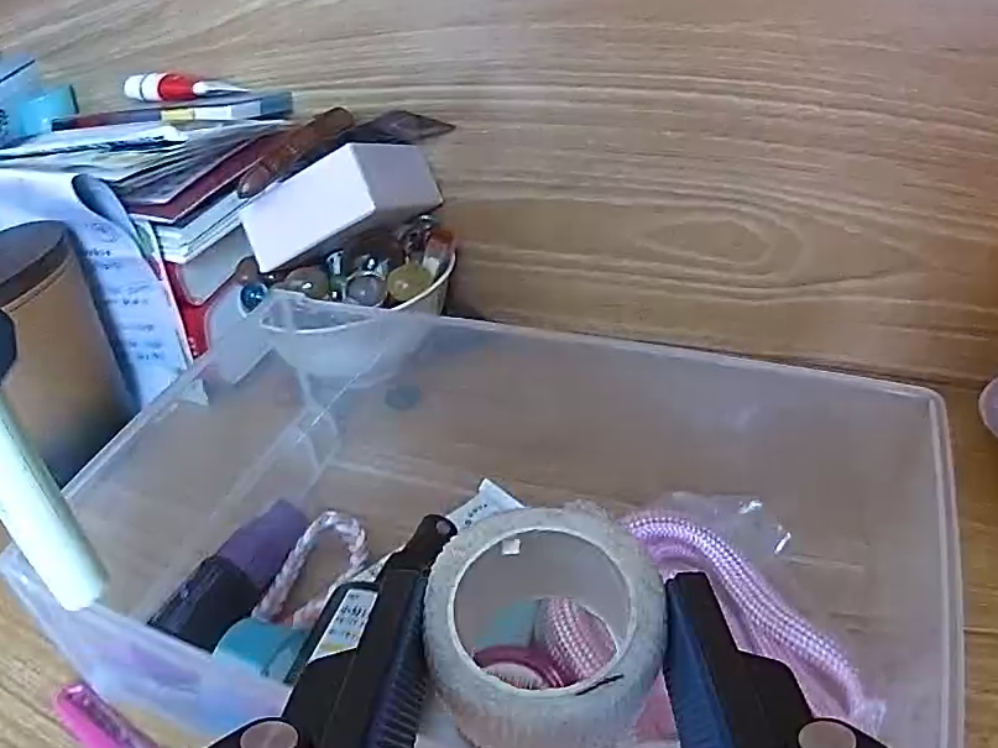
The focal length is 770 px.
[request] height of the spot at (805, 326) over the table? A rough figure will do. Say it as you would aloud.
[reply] two centimetres
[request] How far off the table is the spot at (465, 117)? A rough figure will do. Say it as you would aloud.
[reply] twelve centimetres
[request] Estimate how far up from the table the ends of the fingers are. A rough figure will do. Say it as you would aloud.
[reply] eleven centimetres
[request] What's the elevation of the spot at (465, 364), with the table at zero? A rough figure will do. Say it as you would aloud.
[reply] six centimetres
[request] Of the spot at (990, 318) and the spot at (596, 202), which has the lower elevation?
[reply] the spot at (990, 318)
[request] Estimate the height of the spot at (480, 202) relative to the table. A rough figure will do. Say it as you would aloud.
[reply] seven centimetres
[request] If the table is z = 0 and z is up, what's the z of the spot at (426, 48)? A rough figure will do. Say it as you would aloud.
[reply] fifteen centimetres
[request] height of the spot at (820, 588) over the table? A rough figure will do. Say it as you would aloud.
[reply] zero centimetres
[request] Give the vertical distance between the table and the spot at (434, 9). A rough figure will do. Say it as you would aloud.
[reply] seventeen centimetres
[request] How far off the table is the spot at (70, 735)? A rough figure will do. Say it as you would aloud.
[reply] zero centimetres
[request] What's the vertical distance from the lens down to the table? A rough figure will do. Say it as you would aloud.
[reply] twenty-two centimetres
